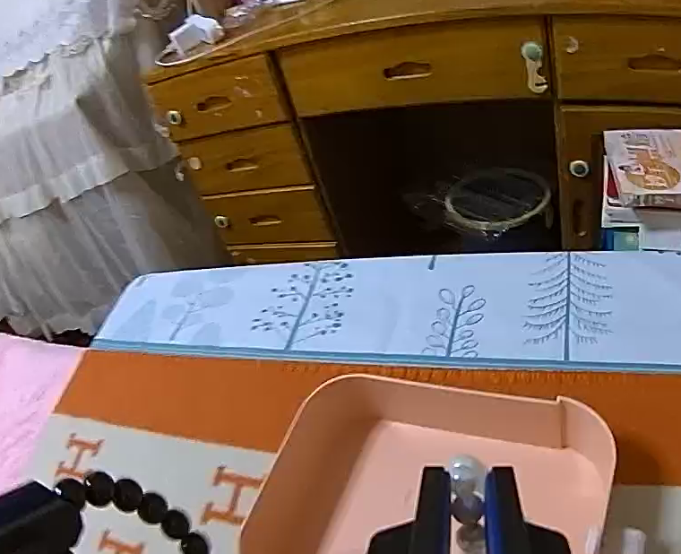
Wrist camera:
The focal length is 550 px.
depth difference (pixel (x=81, y=220) farther than the wooden desk near (x=464, y=64)) (centimetres): 49.1
the pink tray near (x=366, y=485) depth estimate (centimetres): 30.9
camera-nearest of pixel (x=33, y=143) and pixel (x=521, y=42): pixel (x=521, y=42)
pixel (x=567, y=445) or pixel (x=159, y=3) in front: pixel (x=567, y=445)
pixel (x=106, y=54) camera depth (centimetres): 113.2
